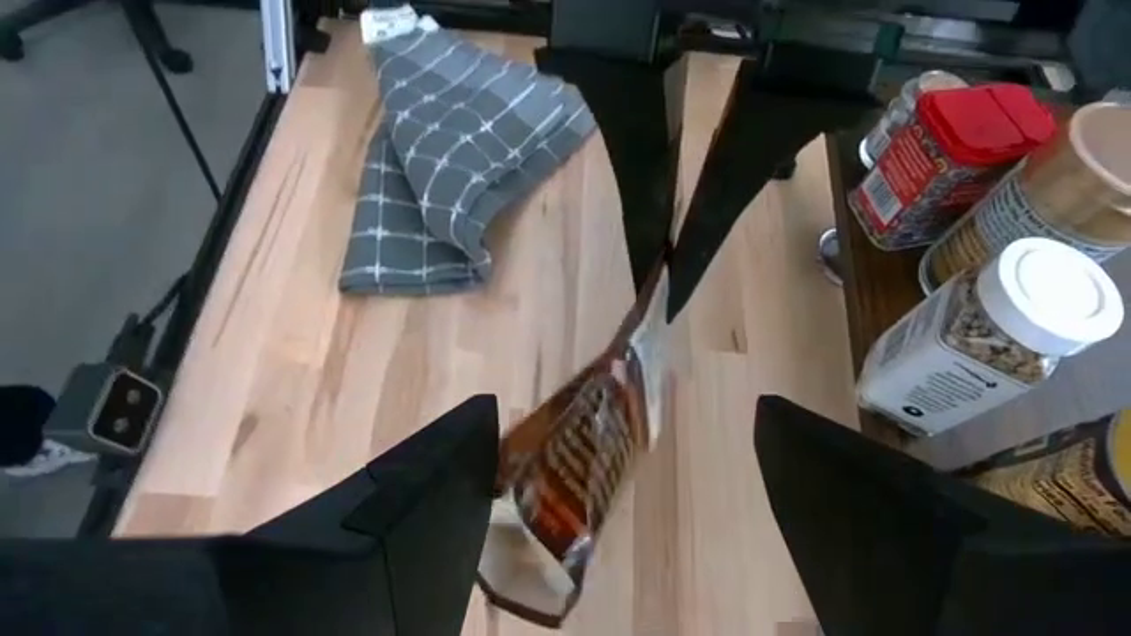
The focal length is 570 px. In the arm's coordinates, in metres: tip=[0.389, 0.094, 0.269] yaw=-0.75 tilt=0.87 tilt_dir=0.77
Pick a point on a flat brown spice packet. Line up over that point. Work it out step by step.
Flat brown spice packet: pixel (575, 449)
Spot straight below the gripper: (625, 430)
Offset right in the image ≈ -0.011 m
Offset up in the image ≈ -0.006 m
Image right, in the arm's axes = (cos(yaw), sin(yaw)) = (cos(-0.75), sin(-0.75)) = (0.732, -0.682)
Image up, in the arm's axes = (-sin(yaw), cos(yaw)) = (0.682, 0.732)
Move = offset right × image right + offset up × image up = -0.011 × (0.732, -0.682) + (-0.006) × (0.682, 0.732) = (-0.012, 0.003) m
New position = tip + move = (0.389, 0.094) + (-0.012, 0.003) = (0.377, 0.097) m
Length of the move = √((-0.012)² + 0.003²) = 0.012 m
Lined up before the move (within 0.02 m)? 0.012 < 0.02, so yes
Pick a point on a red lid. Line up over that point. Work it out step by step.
Red lid: pixel (964, 131)
Spot straight below the gripper: (625, 430)
Offset right in the image ≈ 0.185 m
Offset up in the image ≈ 0.183 m
Image right, in the arm's axes = (cos(yaw), sin(yaw)) = (cos(-0.75), sin(-0.75)) = (0.732, -0.682)
Image up, in the arm's axes = (-sin(yaw), cos(yaw)) = (0.682, 0.732)
Move = offset right × image right + offset up × image up = 0.185 × (0.732, -0.682) + 0.183 × (0.682, 0.732) = (0.260, 0.008) m
New position = tip + move = (0.389, 0.094) + (0.260, 0.008) = (0.649, 0.102) m
Length of the move = √(0.260² + 0.008²) = 0.260 m
Lined up before the move (within 0.02 m)? 0.260 ≥ 0.02, so no
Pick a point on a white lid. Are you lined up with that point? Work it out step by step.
White lid: pixel (1043, 292)
Spot straight below the gripper: (625, 430)
Offset right in the image ≈ 0.165 m
Offset up in the image ≈ 0.075 m
Image right, in the arm's axes = (cos(yaw), sin(yaw)) = (cos(-0.75), sin(-0.75)) = (0.732, -0.682)
Image up, in the arm's axes = (-sin(yaw), cos(yaw)) = (0.682, 0.732)
Move = offset right × image right + offset up × image up = 0.165 × (0.732, -0.682) + 0.075 × (0.682, 0.732) = (0.172, -0.058) m
New position = tip + move = (0.389, 0.094) + (0.172, -0.058) = (0.561, 0.036) m
Length of the move = √(0.172² + (-0.058)²) = 0.182 m
Lined up (within 0.02 m)? 0.182 ≥ 0.02, so no
